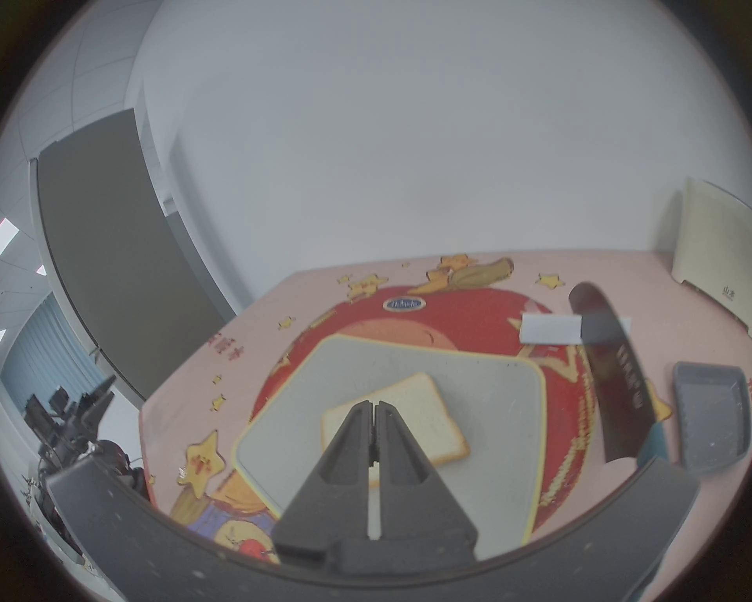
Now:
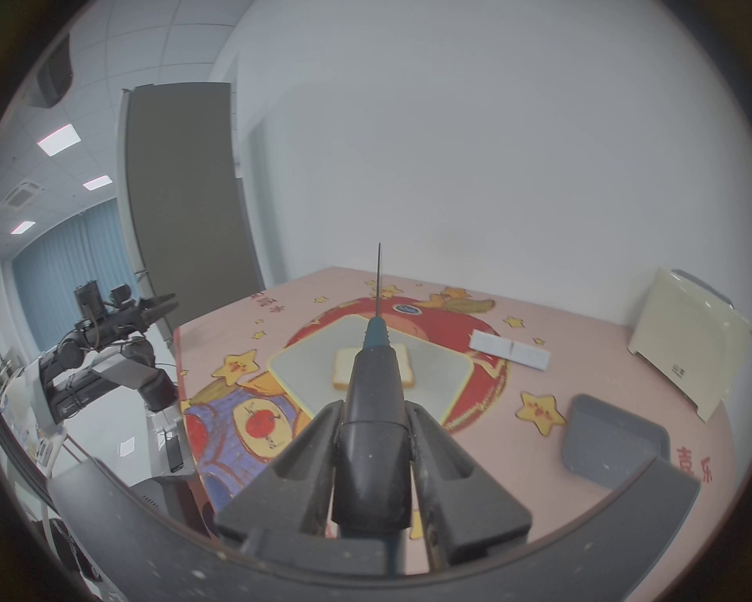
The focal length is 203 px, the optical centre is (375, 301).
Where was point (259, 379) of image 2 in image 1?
[228, 484]
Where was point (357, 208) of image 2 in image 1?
[300, 193]
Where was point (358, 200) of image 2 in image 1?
[299, 182]
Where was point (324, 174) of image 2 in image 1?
[252, 168]
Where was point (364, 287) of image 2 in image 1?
[338, 288]
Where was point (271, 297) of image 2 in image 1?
[229, 337]
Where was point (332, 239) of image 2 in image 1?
[284, 241]
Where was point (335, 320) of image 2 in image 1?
[309, 351]
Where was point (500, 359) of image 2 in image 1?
[568, 347]
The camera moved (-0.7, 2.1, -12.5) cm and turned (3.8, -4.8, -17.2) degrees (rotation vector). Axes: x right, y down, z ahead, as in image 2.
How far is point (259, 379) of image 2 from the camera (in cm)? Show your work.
Same point in image 1: (228, 484)
Lens distortion: too large to triangulate
Depth ~ 24.5 cm
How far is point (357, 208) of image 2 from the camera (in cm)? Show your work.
Same point in image 1: (300, 193)
Lens distortion: too large to triangulate
Depth ~ 57.7 cm
